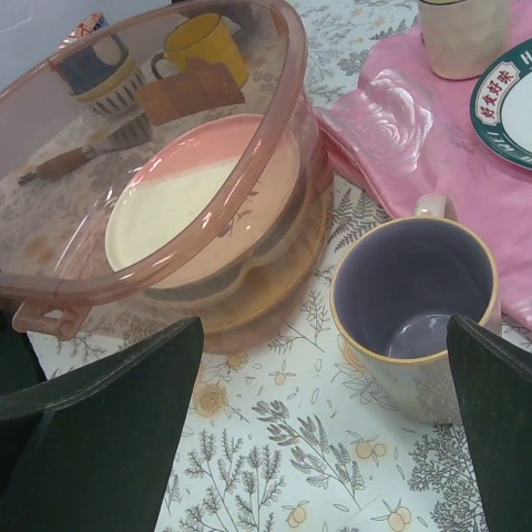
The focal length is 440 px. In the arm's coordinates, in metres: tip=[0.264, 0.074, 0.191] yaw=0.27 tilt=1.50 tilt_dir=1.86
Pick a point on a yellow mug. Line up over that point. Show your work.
Yellow mug: pixel (202, 38)
Where the gripper would land: (412, 451)
Offset right in the picture ≈ -0.151 m
Offset up in the picture ≈ 0.384 m
Picture right, in the arm's axes = (cos(yaw), sin(yaw)) = (cos(0.27), sin(0.27)) = (0.964, 0.267)
Picture up, in the arm's axes = (-sin(yaw), cos(yaw)) = (-0.267, 0.964)
Move = offset right * picture right + offset up * picture up = -0.151 * (0.964, 0.267) + 0.384 * (-0.267, 0.964) = (-0.248, 0.330) m
New position = tip + move = (0.264, 0.074) + (-0.248, 0.330) = (0.016, 0.404) m
Length of the move = sqrt((-0.248)^2 + 0.330^2) = 0.413 m
Lined up already (within 0.02 m)? 0.413 >= 0.02, so no
